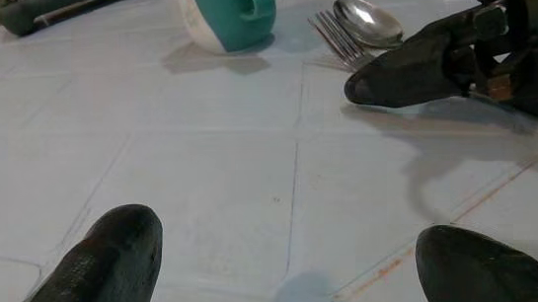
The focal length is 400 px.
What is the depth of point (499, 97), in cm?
18.1
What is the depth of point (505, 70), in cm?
17.6
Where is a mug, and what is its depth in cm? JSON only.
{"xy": [226, 7], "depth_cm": 29.9}
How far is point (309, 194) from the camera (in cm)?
18.5
